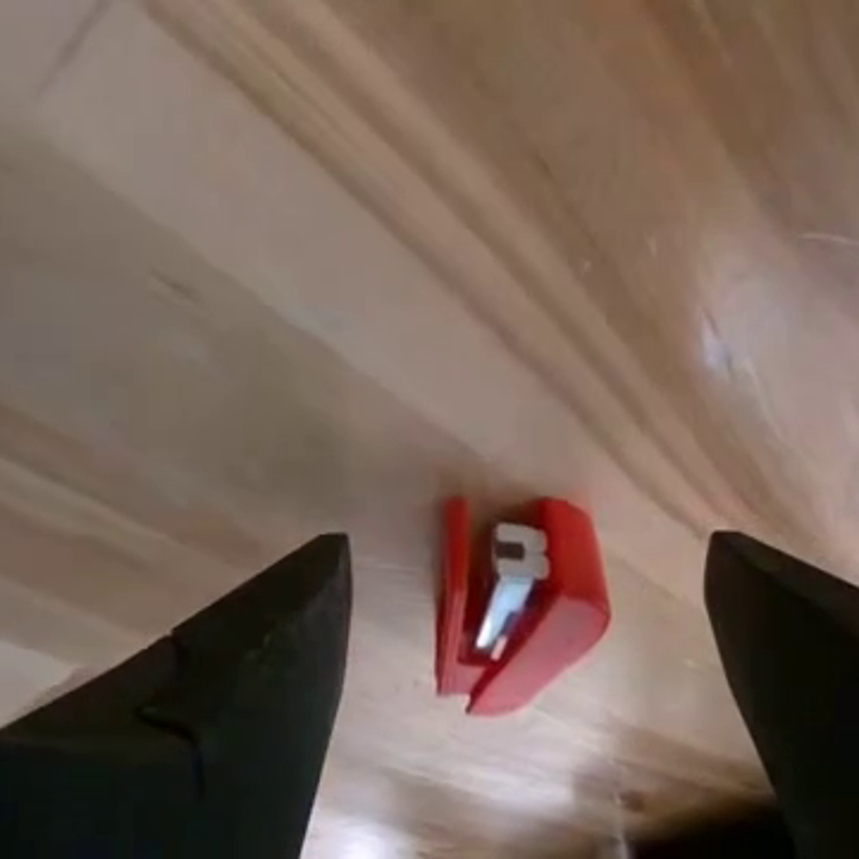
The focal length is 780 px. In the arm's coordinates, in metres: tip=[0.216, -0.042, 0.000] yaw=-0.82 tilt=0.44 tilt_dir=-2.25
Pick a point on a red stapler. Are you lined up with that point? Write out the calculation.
Red stapler: at (526, 612)
Spot straight below the gripper: (541, 553)
Gap right in the picture ≈ -0.002 m
Gap up in the picture ≈ -0.009 m
Picture right, in the arm's axes = (cos(yaw), sin(yaw)) = (cos(-0.82), sin(-0.82)) = (0.682, -0.731)
Picture up, in the arm's axes = (-sin(yaw), cos(yaw)) = (0.731, 0.682)
Move = gap right × picture right + gap up × picture up = -0.002 × (0.682, -0.731) + (-0.009) × (0.731, 0.682) = (-0.008, -0.005) m
New position = tip + move = (0.216, -0.042) + (-0.008, -0.005) = (0.208, -0.047) m
Distance to move = √((-0.008)² + (-0.005)²) = 0.009 m
Lined up (within 0.02 m)? 0.009 < 0.02, so yes
